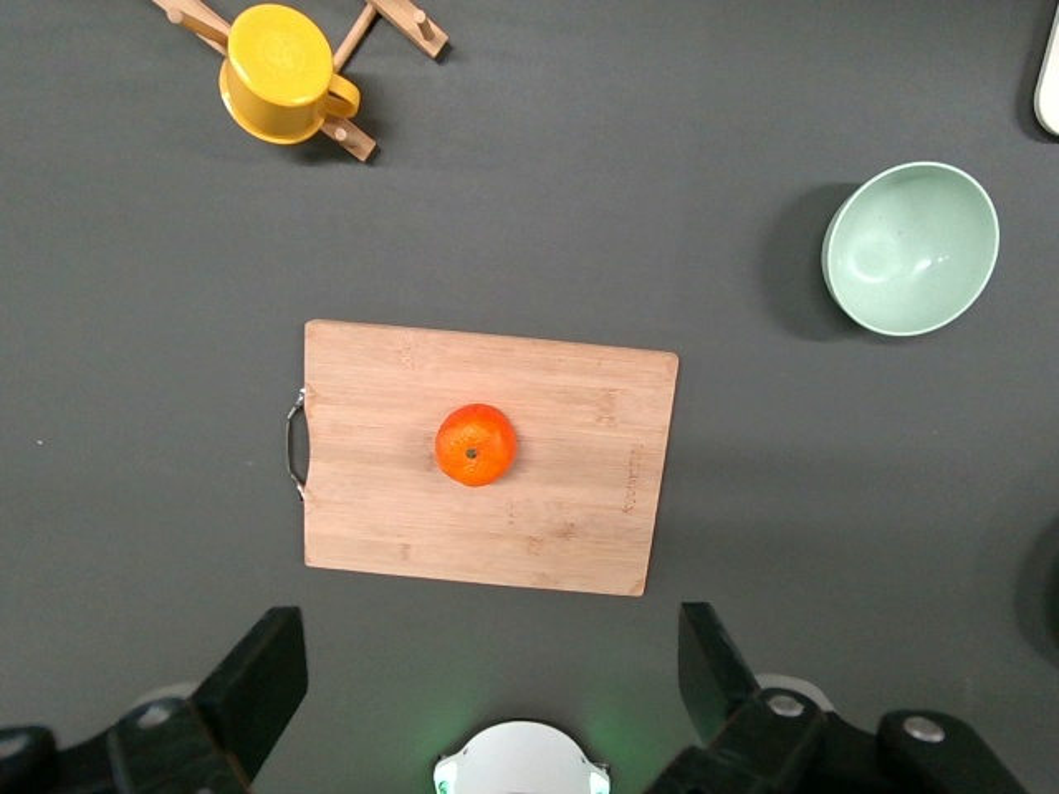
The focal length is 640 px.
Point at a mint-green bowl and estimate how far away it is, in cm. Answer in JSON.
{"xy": [914, 240], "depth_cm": 53.7}
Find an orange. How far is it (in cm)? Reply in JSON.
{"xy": [475, 445], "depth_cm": 52.7}
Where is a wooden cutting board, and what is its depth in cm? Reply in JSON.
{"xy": [568, 520], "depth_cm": 60.1}
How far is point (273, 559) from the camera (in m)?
0.62
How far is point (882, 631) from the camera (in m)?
0.64
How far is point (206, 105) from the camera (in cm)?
52.9
